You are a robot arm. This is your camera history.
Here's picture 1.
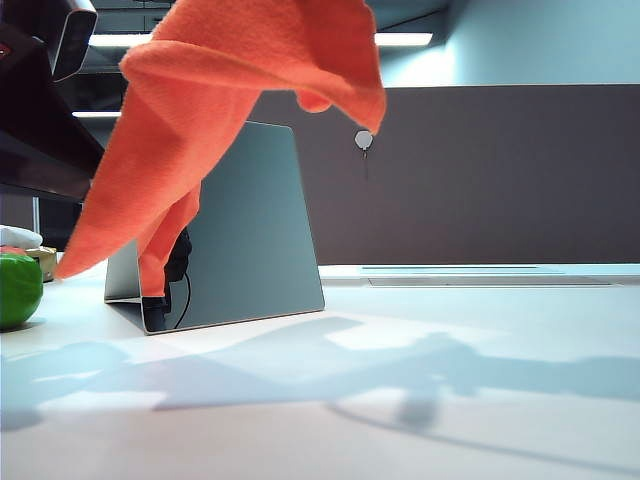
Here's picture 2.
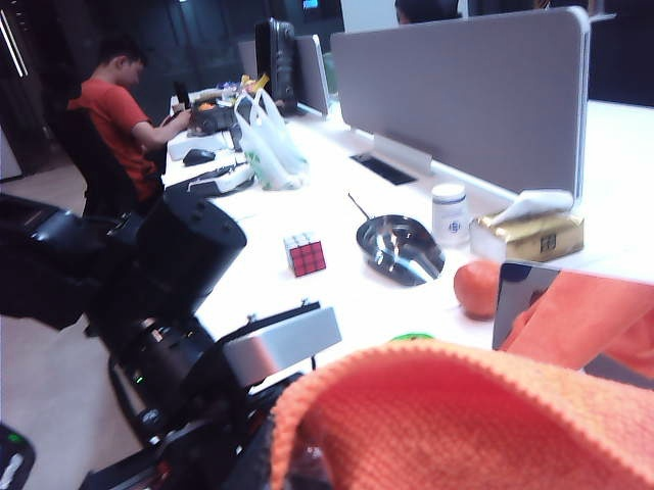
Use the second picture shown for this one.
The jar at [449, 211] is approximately 6 centimeters in width.
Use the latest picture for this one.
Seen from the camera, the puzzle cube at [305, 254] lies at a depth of 78 centimeters.
